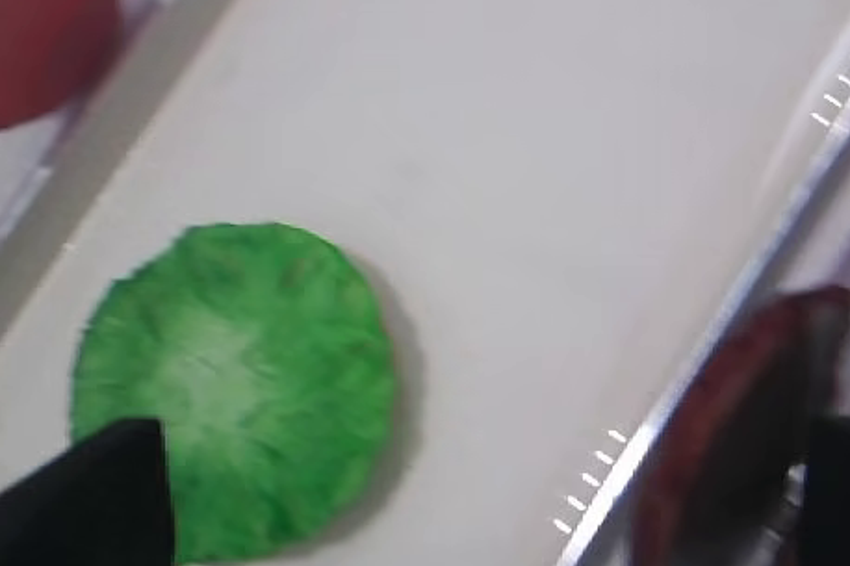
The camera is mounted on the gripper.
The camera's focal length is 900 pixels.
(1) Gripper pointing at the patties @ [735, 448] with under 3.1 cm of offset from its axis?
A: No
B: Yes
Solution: A
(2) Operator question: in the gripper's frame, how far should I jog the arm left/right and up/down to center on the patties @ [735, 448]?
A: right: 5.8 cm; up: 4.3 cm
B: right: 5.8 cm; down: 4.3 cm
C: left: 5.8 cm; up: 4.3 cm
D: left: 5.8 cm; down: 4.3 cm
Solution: B
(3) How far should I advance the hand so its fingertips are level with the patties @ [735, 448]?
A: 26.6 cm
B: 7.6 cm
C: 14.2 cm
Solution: B
